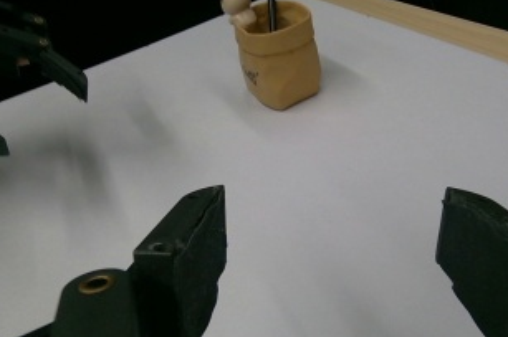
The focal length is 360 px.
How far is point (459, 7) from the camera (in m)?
1.302
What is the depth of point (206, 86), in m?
0.413
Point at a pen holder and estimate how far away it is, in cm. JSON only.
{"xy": [278, 58], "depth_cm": 31.2}
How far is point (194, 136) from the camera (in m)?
0.348
